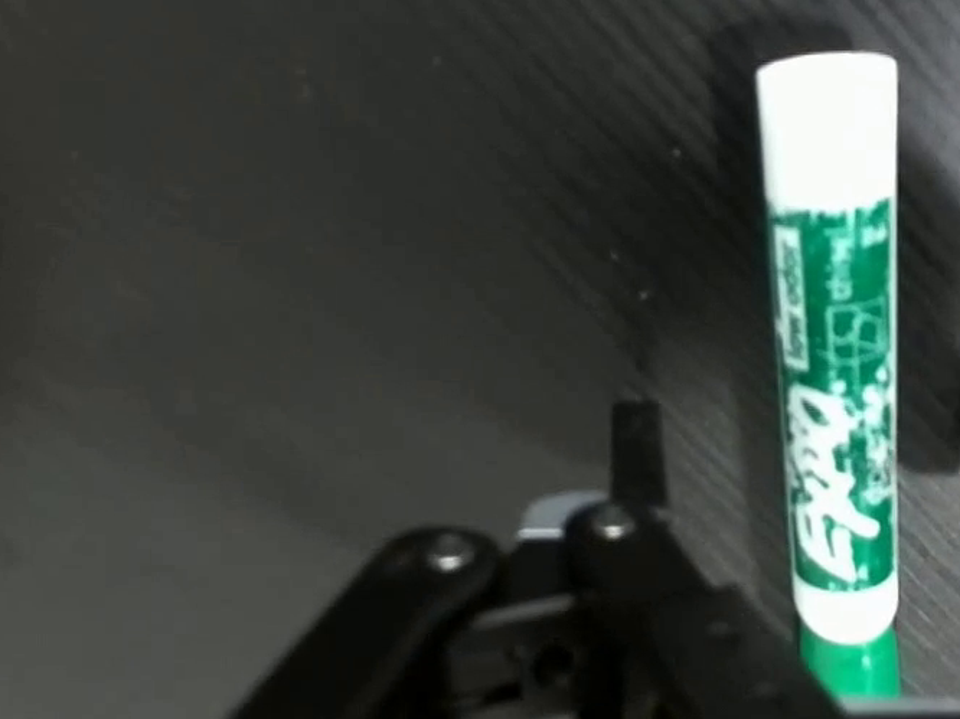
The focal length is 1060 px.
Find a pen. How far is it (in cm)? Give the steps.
Position in the image: (839, 376)
Edges: (778, 375), (895, 374)
Size in pixels = sqrt((895 - 778)^2 + (375 - 374)^2) = 117 px
Real size: about 1.6 cm
Distance from the camera = focal length * real size / size in pixels = 1060 * 1.6 / 117 = 14.5 cm
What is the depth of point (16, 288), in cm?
16.7
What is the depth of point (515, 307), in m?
0.166
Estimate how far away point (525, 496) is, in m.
0.181
